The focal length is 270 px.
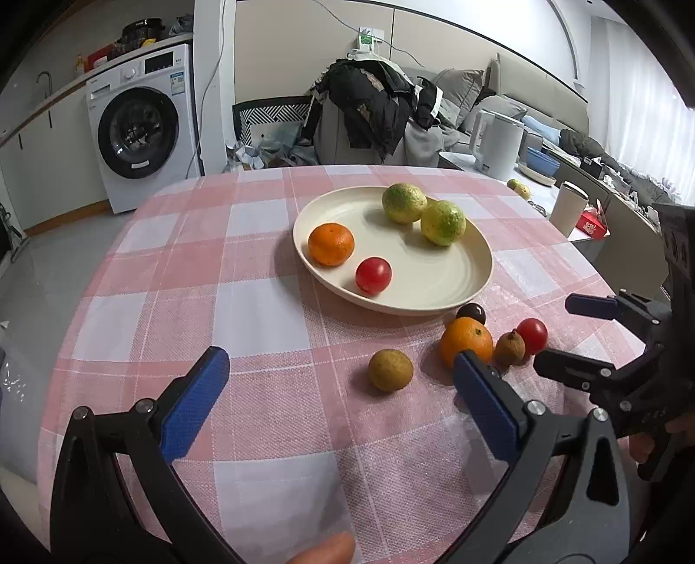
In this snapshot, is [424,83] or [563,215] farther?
[424,83]

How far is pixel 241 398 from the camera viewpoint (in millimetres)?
167

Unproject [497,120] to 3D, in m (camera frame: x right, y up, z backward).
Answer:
(0.564, 0.543, -0.718)

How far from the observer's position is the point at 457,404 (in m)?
0.17

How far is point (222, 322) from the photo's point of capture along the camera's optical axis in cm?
21.5

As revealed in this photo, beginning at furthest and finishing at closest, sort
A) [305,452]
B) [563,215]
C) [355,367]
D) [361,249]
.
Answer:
[563,215], [361,249], [355,367], [305,452]

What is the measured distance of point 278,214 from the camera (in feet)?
1.15

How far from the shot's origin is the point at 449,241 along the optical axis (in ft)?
0.95

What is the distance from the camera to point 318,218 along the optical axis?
31.8 cm

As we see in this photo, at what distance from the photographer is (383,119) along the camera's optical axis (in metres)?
1.04

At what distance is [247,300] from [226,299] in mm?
22

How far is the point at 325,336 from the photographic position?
0.704ft

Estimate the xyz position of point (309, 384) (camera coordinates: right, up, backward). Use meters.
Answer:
(-0.023, -0.082, -0.182)

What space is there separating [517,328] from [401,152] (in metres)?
1.22

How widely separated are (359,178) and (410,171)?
0.13m

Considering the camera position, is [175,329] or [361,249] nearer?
[175,329]

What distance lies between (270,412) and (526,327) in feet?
0.73

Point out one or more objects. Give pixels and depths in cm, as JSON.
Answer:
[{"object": "small tan fruit", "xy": [390, 370], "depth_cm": 16.7}]
